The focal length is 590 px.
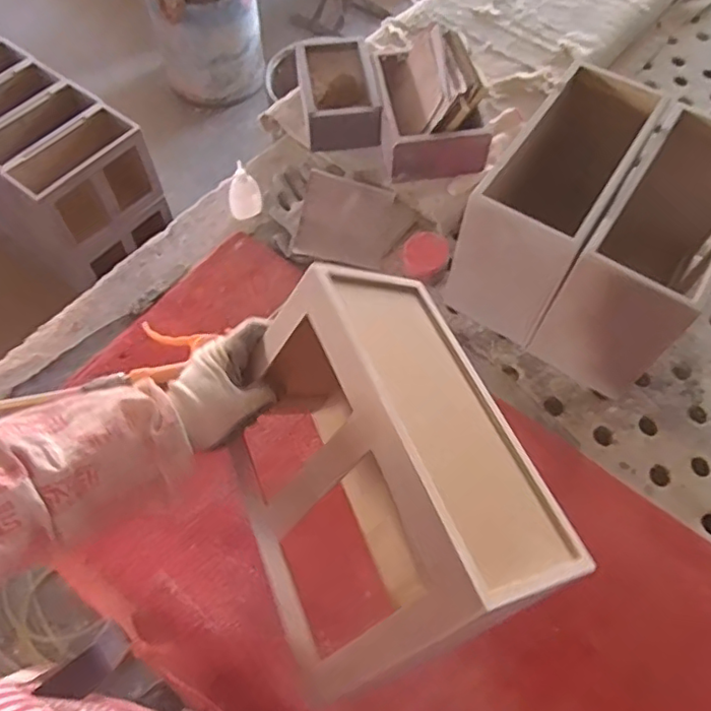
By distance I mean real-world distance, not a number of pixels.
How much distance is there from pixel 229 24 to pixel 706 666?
2011 mm

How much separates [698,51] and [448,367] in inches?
38.99

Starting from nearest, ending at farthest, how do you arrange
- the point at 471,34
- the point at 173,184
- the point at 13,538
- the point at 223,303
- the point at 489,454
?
1. the point at 13,538
2. the point at 489,454
3. the point at 223,303
4. the point at 471,34
5. the point at 173,184

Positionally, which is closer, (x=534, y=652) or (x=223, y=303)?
(x=534, y=652)

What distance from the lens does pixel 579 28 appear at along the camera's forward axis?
3.366 feet

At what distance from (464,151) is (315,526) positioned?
522 mm

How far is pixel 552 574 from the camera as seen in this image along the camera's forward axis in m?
0.38

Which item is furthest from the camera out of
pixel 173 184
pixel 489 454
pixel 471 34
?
pixel 173 184

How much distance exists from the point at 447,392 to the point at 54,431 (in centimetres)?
29.5

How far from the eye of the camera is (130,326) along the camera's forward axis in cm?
76.0

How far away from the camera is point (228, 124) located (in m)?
2.03

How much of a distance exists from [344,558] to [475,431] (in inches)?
9.38

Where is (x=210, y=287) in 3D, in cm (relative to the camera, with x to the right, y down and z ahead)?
(-19.1, -8.9, 78.6)

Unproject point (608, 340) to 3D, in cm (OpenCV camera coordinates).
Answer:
(27.6, -1.6, 64.7)

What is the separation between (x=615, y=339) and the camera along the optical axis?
25.18 inches

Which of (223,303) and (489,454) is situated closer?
(489,454)

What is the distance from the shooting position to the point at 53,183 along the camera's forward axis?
1237mm

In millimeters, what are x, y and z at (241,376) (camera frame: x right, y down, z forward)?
(-100, 18, 518)

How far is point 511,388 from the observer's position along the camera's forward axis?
735 mm

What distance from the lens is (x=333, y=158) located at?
2.856 ft

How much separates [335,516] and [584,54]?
85.5cm

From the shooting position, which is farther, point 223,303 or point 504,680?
point 223,303

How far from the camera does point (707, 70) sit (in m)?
1.06
